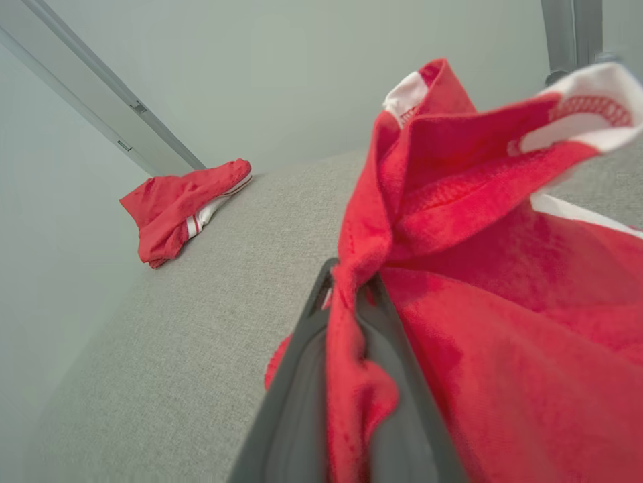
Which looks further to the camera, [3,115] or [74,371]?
[3,115]

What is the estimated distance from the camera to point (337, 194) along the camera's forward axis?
349mm

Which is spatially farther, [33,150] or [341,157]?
[33,150]

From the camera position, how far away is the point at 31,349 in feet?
2.530

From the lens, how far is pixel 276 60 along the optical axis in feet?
2.229

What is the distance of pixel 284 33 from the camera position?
0.624 meters

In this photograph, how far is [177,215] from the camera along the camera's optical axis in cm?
46.7

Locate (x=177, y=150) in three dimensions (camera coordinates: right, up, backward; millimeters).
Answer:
(-454, 287, -1052)

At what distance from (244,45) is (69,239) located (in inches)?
25.01

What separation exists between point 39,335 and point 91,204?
0.336 meters

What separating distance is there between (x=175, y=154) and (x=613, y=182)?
1.098 m

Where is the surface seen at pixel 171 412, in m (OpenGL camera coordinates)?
(-0.126, -0.144, -0.279)

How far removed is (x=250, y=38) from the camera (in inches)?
26.01

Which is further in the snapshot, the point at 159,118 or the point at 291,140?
the point at 159,118

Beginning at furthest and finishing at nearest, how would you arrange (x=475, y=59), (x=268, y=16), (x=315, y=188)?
(x=268, y=16) > (x=475, y=59) > (x=315, y=188)

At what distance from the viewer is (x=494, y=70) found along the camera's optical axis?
527mm

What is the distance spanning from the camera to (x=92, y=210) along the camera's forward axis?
2.862 ft

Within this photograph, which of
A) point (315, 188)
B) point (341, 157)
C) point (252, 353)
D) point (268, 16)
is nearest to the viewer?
point (252, 353)

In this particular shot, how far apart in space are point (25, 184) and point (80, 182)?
0.113 m

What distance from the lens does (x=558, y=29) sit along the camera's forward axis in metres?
0.450

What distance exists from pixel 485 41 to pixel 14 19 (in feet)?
3.375

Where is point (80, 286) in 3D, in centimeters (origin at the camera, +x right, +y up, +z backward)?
(-61.0, -11.5, -84.8)

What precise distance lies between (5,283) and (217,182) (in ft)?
2.086
